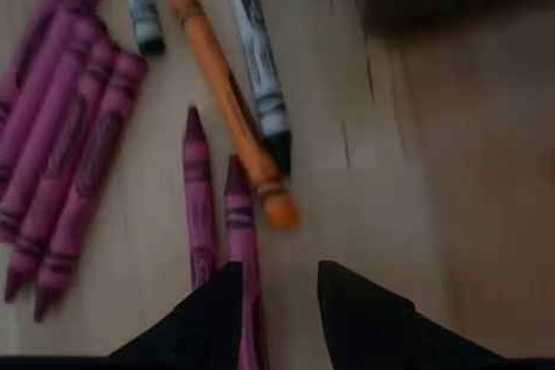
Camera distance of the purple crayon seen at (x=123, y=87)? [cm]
12.1 centimeters
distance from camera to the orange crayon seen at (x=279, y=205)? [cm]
11.4 centimeters
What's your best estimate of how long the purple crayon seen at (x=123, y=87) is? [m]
0.092 meters
